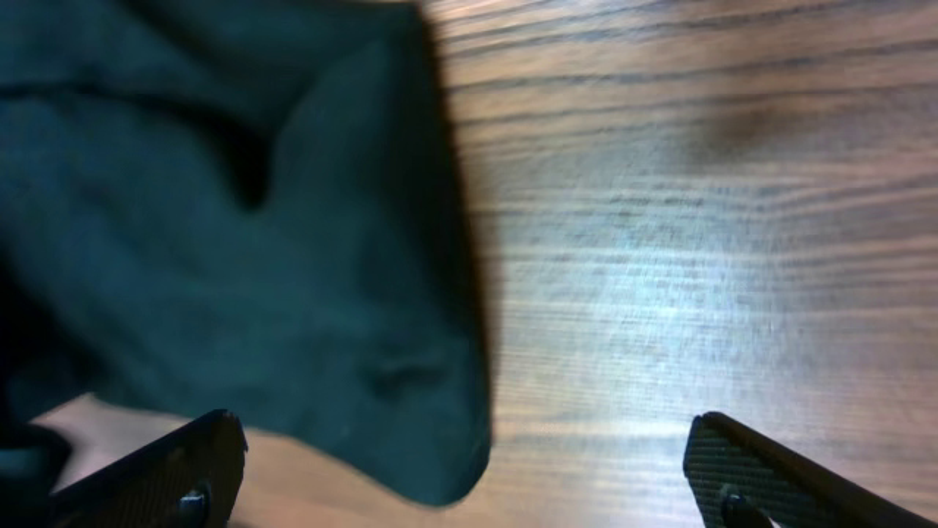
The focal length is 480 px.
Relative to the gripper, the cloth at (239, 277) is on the left.
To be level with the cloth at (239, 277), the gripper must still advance 96 mm.
